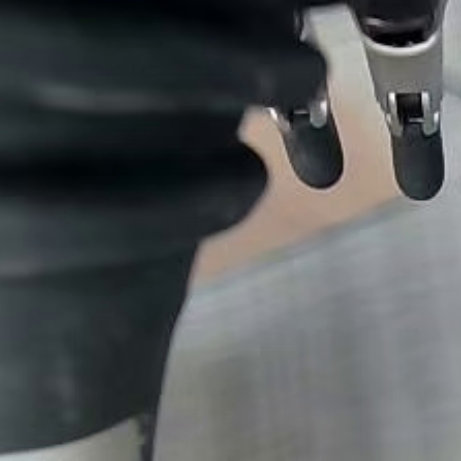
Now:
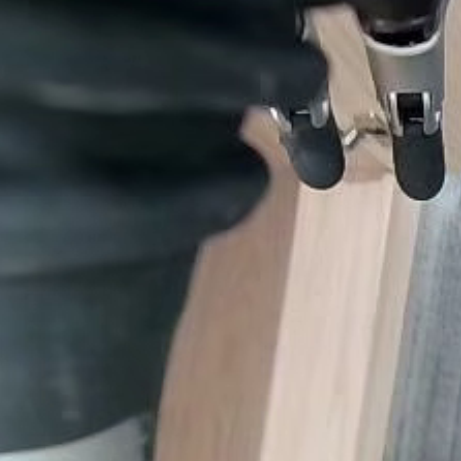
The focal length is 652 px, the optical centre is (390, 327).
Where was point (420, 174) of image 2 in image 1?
on the gripper
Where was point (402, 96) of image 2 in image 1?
on the gripper
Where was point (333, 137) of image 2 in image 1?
on the gripper
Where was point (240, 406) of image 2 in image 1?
out of view
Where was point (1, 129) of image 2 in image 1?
on the gripper
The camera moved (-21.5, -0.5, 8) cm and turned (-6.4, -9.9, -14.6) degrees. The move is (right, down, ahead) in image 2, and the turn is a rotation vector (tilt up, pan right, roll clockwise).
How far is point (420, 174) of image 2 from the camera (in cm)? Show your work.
In image 1: it moves with the camera, so can't triangulate
Depth by eye ~ 18.2 cm
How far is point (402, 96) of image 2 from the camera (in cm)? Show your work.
In image 1: it moves with the camera, so can't triangulate
Depth by eye ~ 14.7 cm
